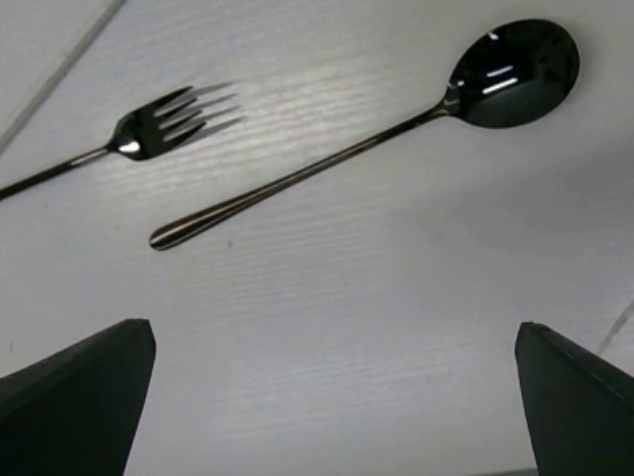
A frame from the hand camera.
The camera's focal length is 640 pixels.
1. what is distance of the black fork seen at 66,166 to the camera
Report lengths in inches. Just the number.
12.7
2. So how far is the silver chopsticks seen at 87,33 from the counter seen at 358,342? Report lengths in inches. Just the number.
7.5
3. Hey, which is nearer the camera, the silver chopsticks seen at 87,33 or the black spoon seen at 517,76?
black spoon
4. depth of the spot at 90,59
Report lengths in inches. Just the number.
12.2
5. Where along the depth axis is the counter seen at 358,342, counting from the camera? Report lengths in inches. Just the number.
12.0
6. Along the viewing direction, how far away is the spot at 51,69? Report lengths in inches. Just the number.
12.3
